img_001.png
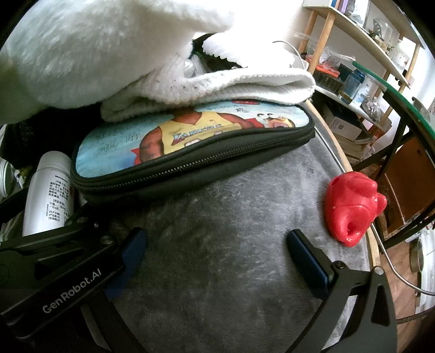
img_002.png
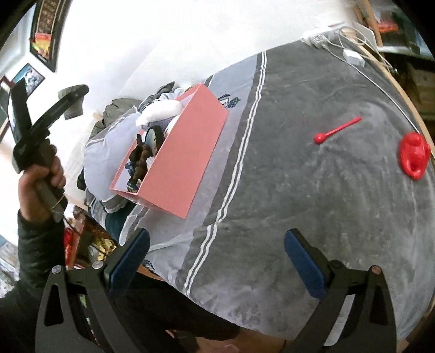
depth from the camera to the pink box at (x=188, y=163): 331mm
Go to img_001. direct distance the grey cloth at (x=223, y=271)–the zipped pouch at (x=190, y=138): 81mm
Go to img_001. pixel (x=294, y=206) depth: 128mm
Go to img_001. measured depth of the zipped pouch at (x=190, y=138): 94mm
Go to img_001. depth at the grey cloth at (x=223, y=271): 91mm
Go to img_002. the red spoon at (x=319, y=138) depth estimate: 215mm
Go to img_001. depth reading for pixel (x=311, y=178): 150mm
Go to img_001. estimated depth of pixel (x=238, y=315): 75mm
